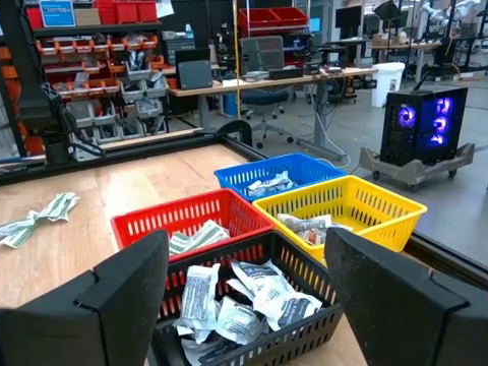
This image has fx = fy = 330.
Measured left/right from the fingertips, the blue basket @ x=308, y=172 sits 5 in right.
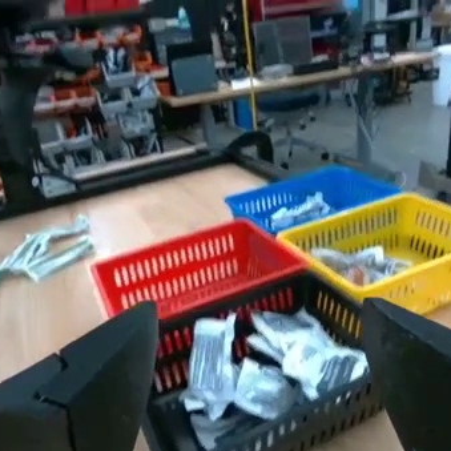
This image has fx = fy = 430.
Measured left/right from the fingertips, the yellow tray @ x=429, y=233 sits 7 in right.
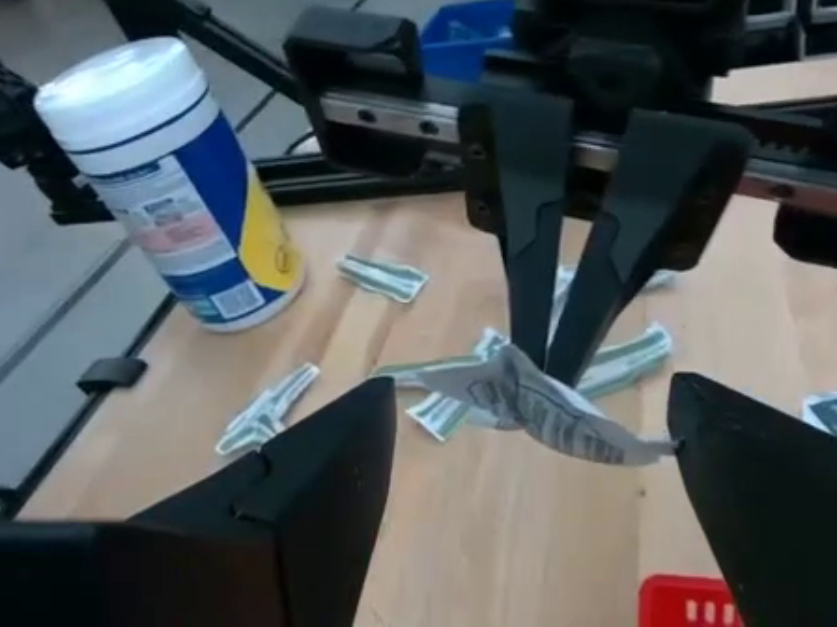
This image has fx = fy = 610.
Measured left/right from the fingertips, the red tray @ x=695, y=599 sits 3 in right.
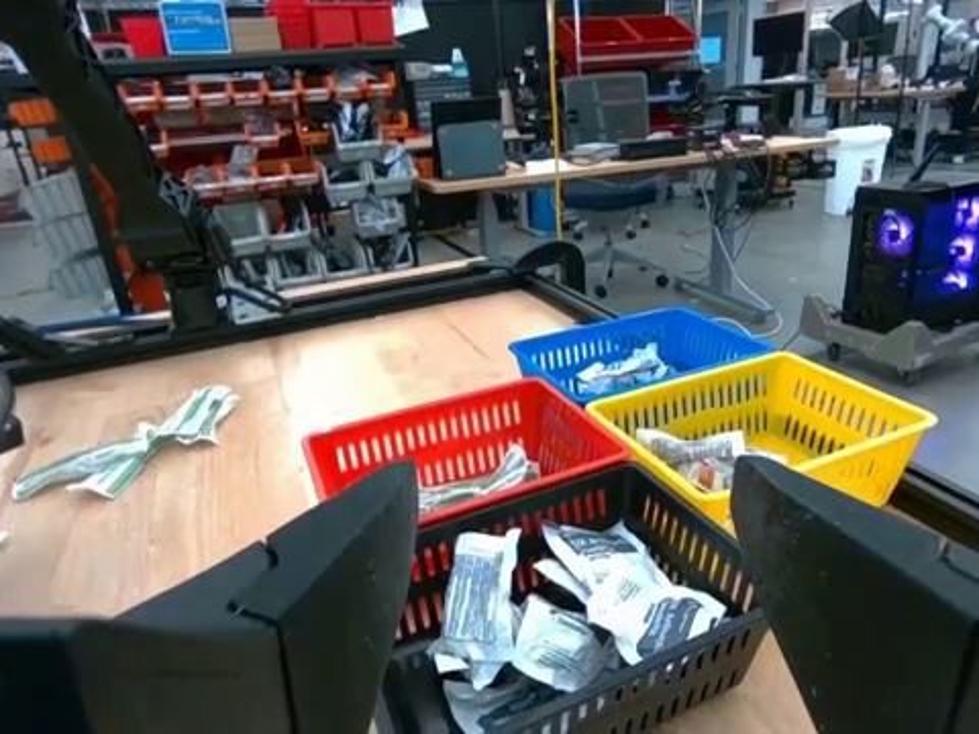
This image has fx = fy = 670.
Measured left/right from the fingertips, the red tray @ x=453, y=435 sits 2 in left.
